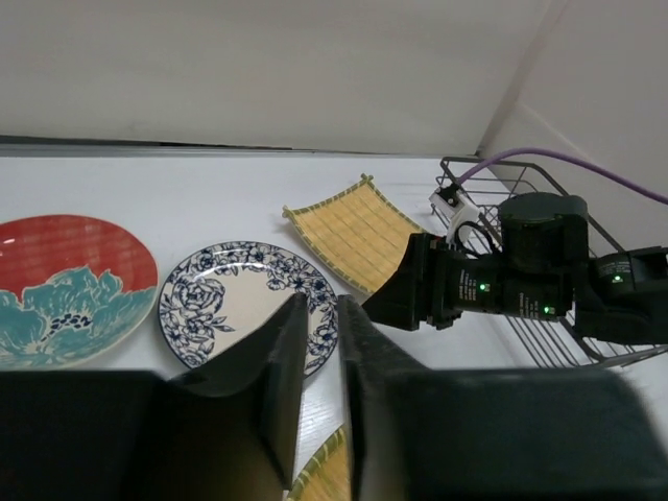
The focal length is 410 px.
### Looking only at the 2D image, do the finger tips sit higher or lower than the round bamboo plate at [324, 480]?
Higher

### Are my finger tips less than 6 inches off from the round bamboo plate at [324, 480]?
Nope

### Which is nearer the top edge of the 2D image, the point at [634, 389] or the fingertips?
The fingertips

